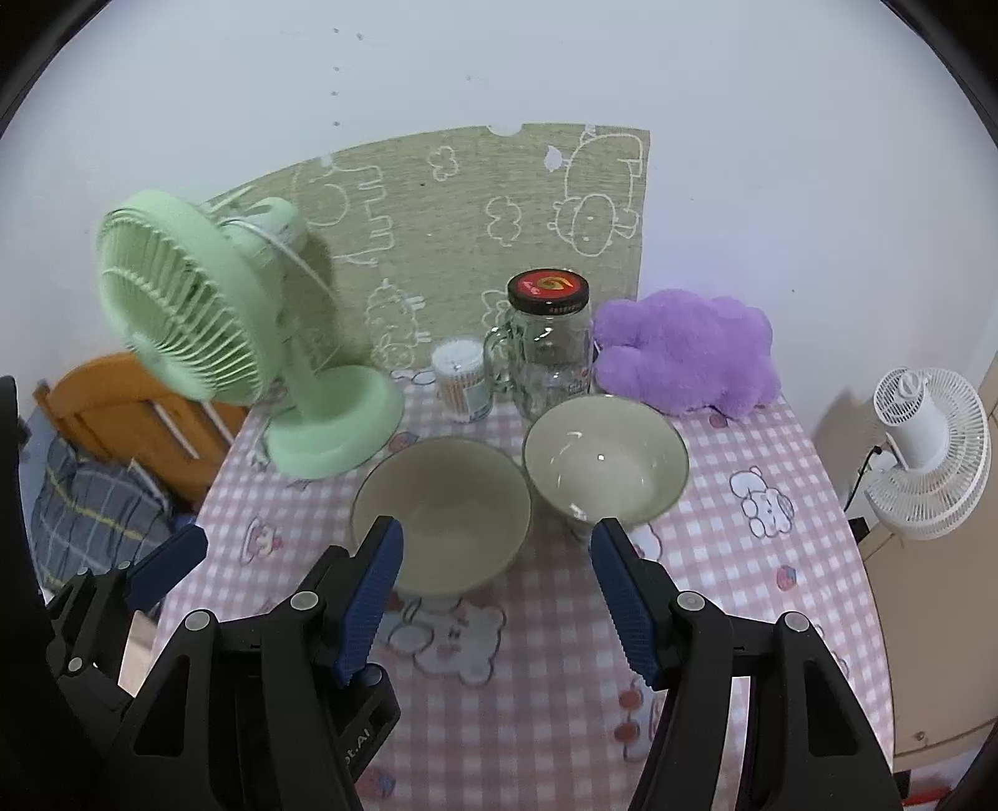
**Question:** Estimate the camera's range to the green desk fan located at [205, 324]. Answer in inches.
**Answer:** approx. 7.4 inches

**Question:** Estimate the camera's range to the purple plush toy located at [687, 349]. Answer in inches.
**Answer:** approx. 13.7 inches

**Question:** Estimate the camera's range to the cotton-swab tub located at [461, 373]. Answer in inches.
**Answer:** approx. 14.3 inches

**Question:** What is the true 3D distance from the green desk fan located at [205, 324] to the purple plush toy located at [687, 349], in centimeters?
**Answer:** approx. 41.2 centimeters

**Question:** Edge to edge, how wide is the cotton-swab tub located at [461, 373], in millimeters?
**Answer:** approx. 53 millimeters

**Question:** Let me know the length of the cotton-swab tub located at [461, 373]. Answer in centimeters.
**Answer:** approx. 8.9 centimeters

